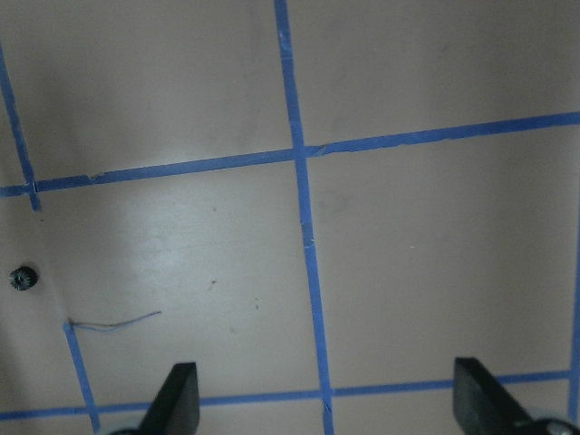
**What's the camera depth reading for the small dark toothed metal gear @ <23, 278>?
[A] 18.5 centimetres [B] 87.1 centimetres [C] 8.5 centimetres [D] 40.1 centimetres**
D

**For my lab report, what is the width of the small dark toothed metal gear @ <23, 278>?
[A] 2.6 centimetres [B] 1.3 centimetres**
A

